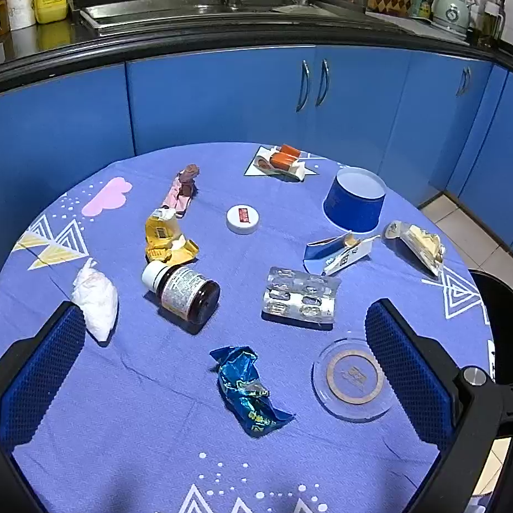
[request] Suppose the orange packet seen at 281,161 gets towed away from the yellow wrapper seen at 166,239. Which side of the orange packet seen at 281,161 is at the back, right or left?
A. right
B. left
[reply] B.
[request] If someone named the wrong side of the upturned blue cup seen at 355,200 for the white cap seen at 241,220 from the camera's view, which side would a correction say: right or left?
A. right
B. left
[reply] B.
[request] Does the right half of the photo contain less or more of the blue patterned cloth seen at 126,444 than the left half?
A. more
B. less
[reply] B.
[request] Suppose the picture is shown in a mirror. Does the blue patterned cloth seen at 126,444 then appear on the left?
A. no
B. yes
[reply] A.
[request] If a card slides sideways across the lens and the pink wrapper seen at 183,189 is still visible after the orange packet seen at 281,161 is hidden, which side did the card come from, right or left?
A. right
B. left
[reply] A.
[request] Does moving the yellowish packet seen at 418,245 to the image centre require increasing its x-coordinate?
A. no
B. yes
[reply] A.
